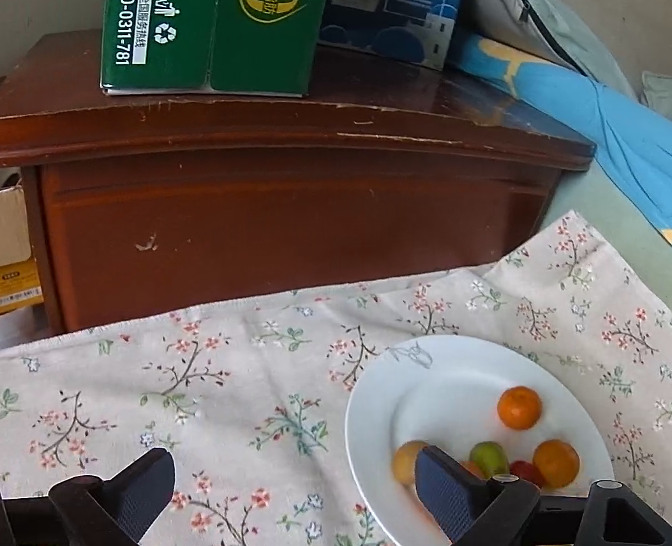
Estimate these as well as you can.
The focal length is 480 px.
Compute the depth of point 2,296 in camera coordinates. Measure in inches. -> 15.1 inches
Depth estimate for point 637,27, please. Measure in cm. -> 84.8 centimetres
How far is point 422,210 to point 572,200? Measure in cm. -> 18.8 centimetres
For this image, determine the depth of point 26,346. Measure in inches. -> 10.8 inches
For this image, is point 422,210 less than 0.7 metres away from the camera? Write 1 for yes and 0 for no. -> 1
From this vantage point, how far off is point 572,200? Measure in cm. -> 44.4 centimetres
